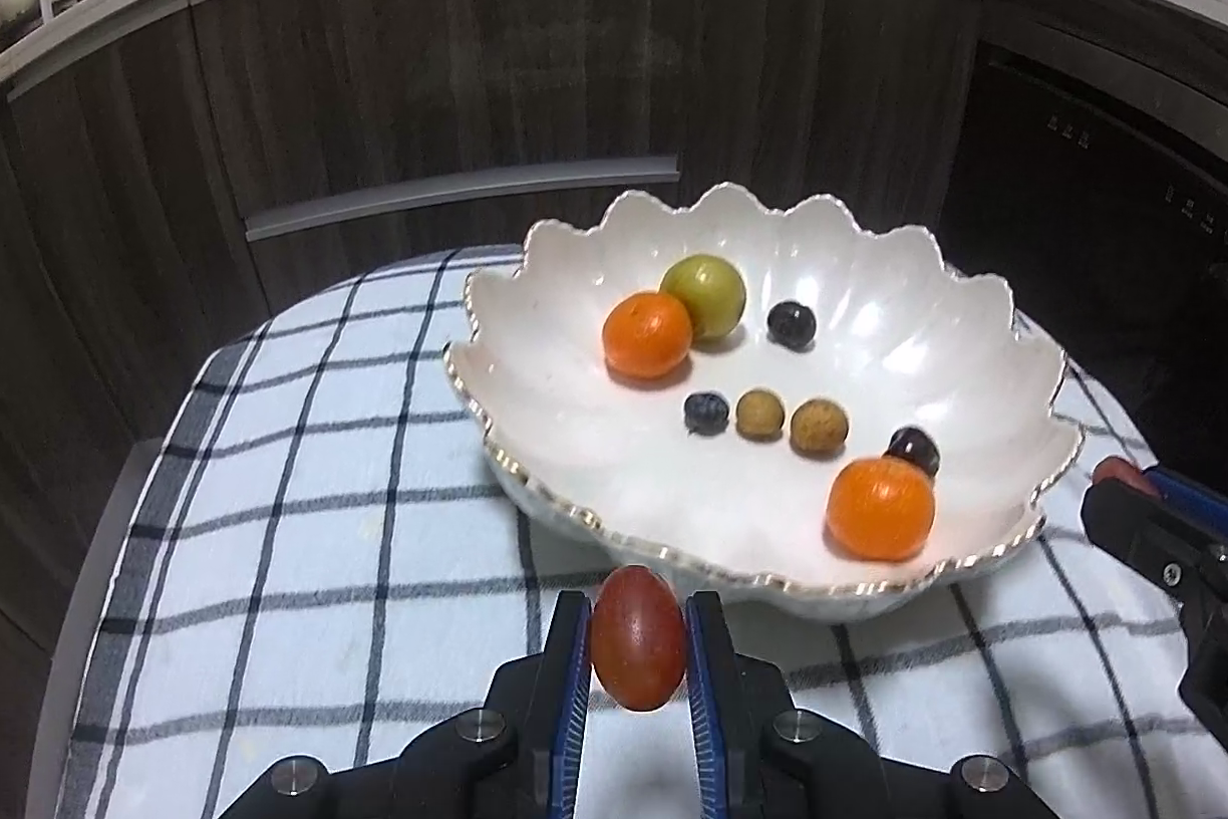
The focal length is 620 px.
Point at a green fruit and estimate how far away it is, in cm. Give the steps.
Position in the image: (705, 295)
Opposite edges: (684, 257), (732, 330)
Span in pixels = √((732 − 684)² + (330 − 257)²) = 87 px
Physical span ≈ 4.6 cm
Distance = focal length × physical span ÷ span in pixels = 620 × 4.6 ÷ 87 = 32.8 cm
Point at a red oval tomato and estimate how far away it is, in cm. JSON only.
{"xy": [640, 651], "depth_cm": 10.9}
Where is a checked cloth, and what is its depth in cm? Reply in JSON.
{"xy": [324, 574], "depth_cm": 23.6}
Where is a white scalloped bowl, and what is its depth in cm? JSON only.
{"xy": [565, 373], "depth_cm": 30.8}
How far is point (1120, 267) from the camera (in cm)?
48.3
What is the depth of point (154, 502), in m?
0.249
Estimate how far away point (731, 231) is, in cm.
35.6
